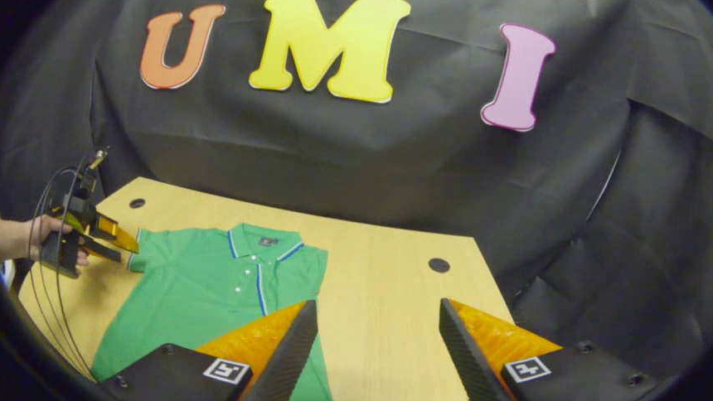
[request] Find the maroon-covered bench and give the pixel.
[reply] no maroon-covered bench visible
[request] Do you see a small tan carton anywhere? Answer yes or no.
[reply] no
